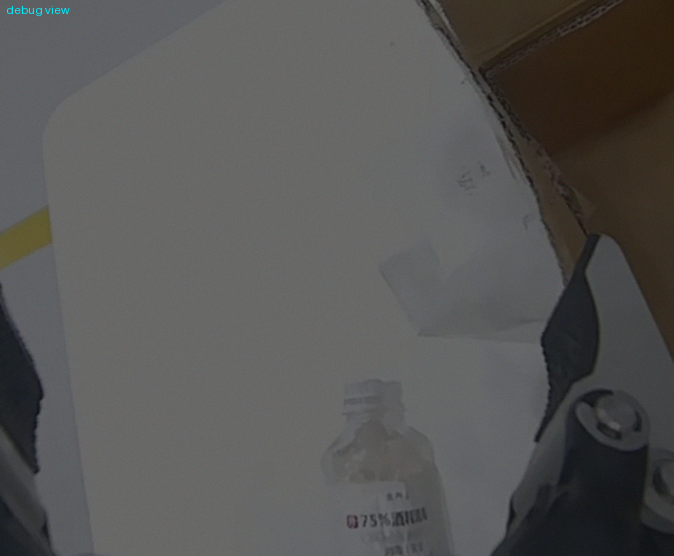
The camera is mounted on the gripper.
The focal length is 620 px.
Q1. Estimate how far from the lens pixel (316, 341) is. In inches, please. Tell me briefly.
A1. The depth at pixel (316, 341) is 19.3 inches.

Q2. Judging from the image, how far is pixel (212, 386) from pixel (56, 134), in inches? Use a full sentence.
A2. A straight line from pixel (212, 386) to pixel (56, 134) would be 13.6 inches long.

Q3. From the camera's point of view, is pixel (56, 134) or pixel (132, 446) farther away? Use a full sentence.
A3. Of pixel (132, 446) and pixel (56, 134), the one farther from the camera is pixel (56, 134).

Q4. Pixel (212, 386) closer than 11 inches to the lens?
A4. No

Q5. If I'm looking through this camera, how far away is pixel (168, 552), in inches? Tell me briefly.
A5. The range from the camera to pixel (168, 552) is 19.8 inches.

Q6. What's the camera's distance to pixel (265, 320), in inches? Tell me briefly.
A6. Measured from the camera, pixel (265, 320) is 20.0 inches away.

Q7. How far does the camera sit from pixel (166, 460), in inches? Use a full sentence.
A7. From where the picture was taken, pixel (166, 460) is about 20.4 inches away.

